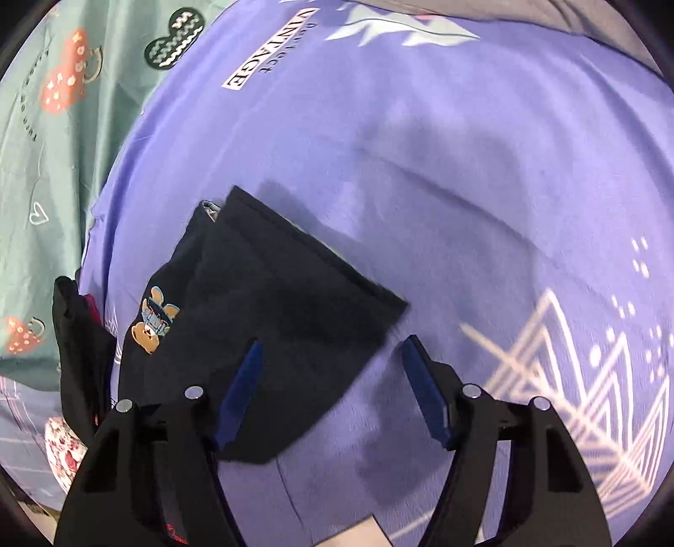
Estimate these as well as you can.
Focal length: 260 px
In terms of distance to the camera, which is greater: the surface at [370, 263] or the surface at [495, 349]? Measured from the camera, the farther of the surface at [370, 263] and the surface at [495, 349] is the surface at [370, 263].
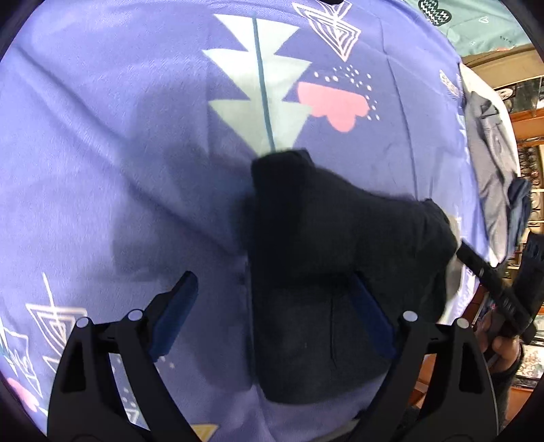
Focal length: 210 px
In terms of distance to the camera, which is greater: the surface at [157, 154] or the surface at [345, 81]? Measured from the camera, the farther of the surface at [157, 154] and the surface at [345, 81] is the surface at [345, 81].
